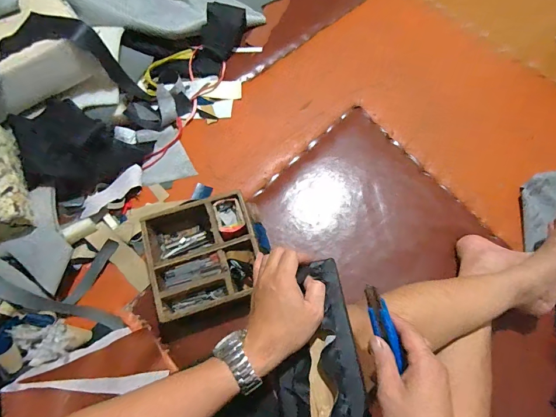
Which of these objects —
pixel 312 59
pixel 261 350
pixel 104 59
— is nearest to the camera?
pixel 261 350

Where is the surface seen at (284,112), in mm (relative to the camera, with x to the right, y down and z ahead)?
(21, -253, 861)

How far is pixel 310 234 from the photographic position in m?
0.756

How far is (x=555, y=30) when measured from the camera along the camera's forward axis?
3.008 feet

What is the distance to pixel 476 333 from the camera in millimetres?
568

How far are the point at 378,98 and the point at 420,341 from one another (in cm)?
70.6

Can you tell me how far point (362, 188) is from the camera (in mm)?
788

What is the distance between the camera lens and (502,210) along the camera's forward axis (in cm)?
74.8

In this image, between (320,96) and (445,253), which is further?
(320,96)

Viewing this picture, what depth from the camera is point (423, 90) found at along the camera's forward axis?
0.889 m

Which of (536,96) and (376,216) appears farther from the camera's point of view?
(536,96)

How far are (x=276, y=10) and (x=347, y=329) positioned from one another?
94.7cm

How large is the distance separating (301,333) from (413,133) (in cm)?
64.2

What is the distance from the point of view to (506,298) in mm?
565

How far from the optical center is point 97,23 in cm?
84.9

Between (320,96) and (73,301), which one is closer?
(73,301)

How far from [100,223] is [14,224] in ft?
0.497

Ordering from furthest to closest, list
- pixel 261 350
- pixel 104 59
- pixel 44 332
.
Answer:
1. pixel 104 59
2. pixel 44 332
3. pixel 261 350

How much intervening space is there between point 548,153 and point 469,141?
207 millimetres

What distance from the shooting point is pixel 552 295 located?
0.587 meters

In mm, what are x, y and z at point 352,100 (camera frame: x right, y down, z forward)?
(204, -291, 872)

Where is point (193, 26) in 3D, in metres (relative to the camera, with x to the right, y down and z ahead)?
(-0.227, -0.498, 0.912)

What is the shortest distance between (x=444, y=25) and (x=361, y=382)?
101.6 cm
